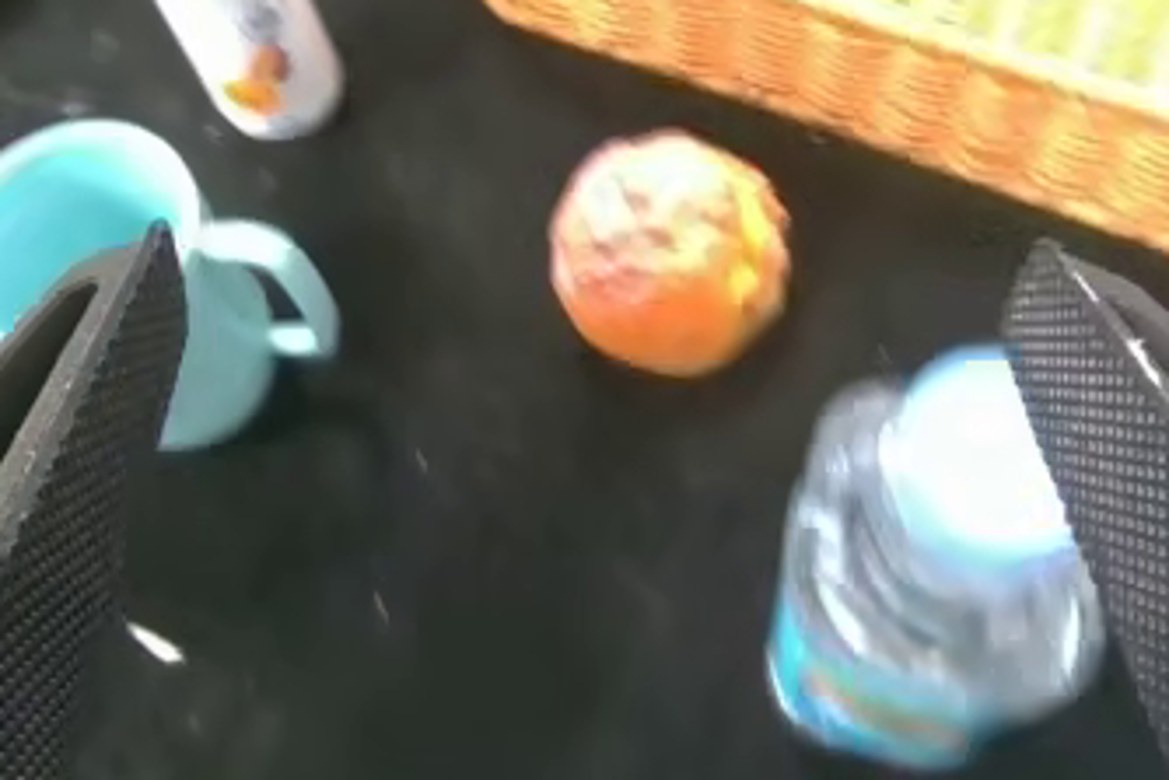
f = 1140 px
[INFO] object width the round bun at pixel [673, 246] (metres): 0.08
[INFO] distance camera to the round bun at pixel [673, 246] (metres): 0.34
